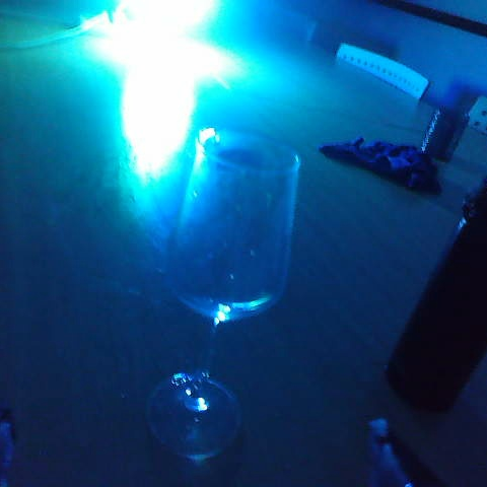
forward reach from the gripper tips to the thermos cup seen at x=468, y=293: 22.5 cm.
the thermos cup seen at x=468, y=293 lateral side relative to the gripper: Right.
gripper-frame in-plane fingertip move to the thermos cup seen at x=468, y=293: 18.3 cm right, then 12.2 cm down.
